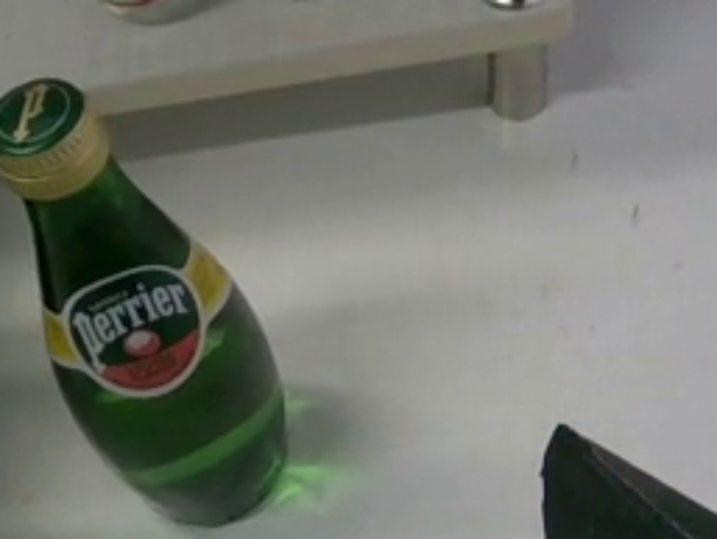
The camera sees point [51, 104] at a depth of 258 mm.
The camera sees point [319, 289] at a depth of 445 mm.
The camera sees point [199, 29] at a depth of 449 mm.
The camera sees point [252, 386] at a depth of 341 mm.
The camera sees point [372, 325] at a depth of 431 mm.
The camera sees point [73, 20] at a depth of 461 mm.
